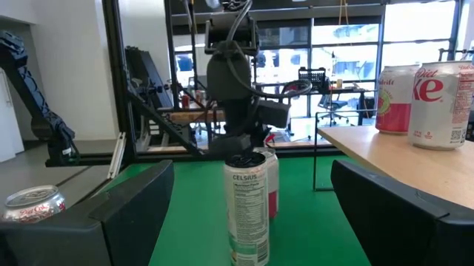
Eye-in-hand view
1. Suppose a toss meant for the silver Diet Coke can at <35, 203> hit the red-and-white can at <443, 85> instead. Did it go wide to the right or left of the target, as seen by the camera?
right
2. If the image is revealed gradually from the bottom up, which of the silver Diet Coke can at <35, 203> or the red-and-white can at <443, 85> appears last?
the red-and-white can
3. Turn the picture a quarter turn clockwise: would the silver Diet Coke can at <35, 203> be below or above the red-and-white can at <443, 85>?
above
4. Sorting by position in the frame with the lowest in the image listed first, which of the silver Diet Coke can at <35, 203> or the red-and-white can at <443, 85> comes first?
the silver Diet Coke can
